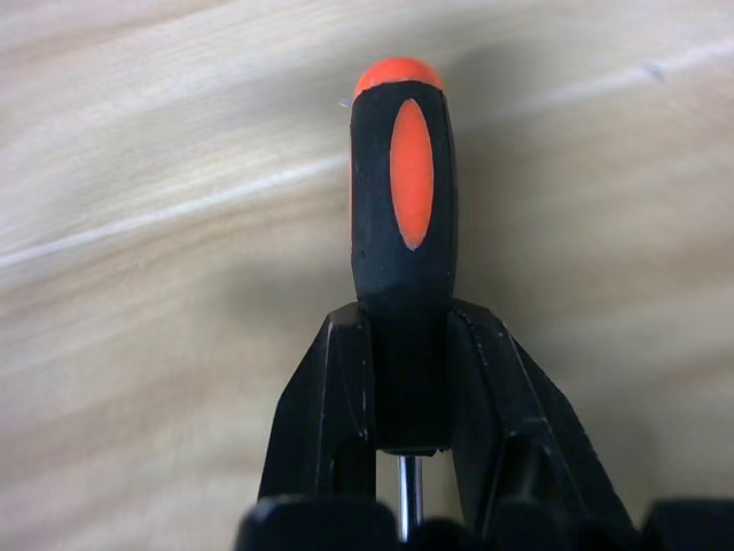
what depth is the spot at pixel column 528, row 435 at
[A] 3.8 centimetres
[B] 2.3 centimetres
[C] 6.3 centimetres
[C]
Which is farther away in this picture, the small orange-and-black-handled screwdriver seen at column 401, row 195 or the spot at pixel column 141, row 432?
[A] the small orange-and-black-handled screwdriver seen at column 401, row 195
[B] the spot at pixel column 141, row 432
[B]
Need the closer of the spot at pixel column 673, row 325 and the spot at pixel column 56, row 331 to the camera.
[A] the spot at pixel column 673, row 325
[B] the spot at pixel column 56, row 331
[A]
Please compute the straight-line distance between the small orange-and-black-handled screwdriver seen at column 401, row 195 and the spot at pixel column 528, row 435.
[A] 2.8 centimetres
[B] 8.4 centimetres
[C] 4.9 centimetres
[C]
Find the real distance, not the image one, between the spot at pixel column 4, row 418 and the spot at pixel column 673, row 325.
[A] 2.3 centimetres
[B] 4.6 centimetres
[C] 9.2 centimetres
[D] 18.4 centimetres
[D]
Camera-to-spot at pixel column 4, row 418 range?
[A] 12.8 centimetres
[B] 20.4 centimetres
[A]
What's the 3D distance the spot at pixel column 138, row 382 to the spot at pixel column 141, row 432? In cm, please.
1.4 centimetres
